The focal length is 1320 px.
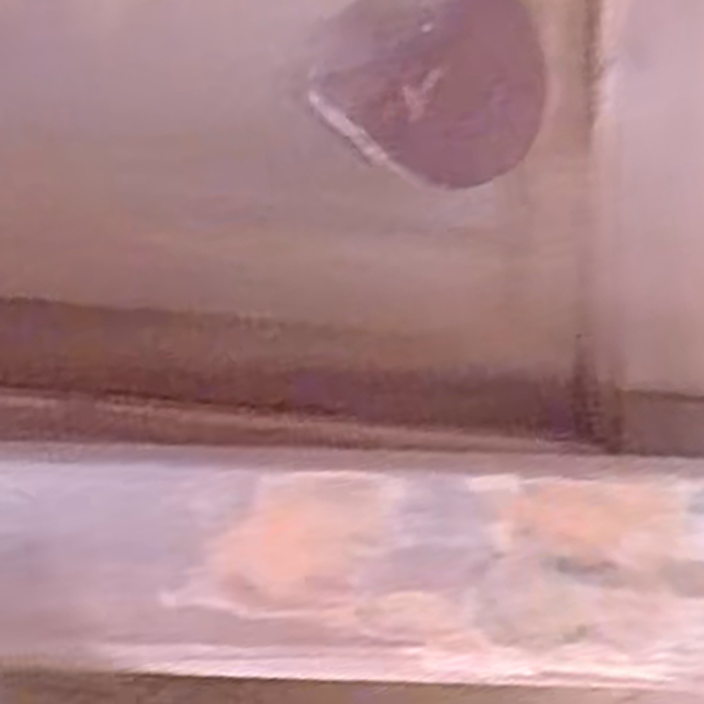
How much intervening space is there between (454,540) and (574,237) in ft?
0.429

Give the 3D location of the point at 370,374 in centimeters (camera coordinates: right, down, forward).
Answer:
(0.6, 0.7, 42.2)

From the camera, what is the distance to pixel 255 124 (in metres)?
0.440

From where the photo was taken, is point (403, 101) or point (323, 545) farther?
point (403, 101)

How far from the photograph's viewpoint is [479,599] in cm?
33.9

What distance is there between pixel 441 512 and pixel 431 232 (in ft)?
0.391

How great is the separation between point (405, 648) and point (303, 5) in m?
0.222

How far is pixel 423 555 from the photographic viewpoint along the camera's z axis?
339 millimetres

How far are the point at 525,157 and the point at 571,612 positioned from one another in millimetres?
162

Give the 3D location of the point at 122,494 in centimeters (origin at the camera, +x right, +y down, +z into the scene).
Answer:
(-6.0, 3.7, 34.3)

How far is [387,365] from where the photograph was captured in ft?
1.386

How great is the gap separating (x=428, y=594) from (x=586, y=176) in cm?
16.2

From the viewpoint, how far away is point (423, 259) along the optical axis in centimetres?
42.9

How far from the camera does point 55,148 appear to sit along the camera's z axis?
44.3 centimetres

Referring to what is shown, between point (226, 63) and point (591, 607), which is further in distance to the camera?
point (226, 63)

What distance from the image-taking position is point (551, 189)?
0.433m

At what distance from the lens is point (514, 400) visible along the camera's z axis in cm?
41.6

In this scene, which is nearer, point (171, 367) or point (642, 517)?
point (642, 517)

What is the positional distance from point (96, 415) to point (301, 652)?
0.116 metres

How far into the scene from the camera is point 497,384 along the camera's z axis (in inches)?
16.43

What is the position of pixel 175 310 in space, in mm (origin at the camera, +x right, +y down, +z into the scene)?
(-58, -14, 430)
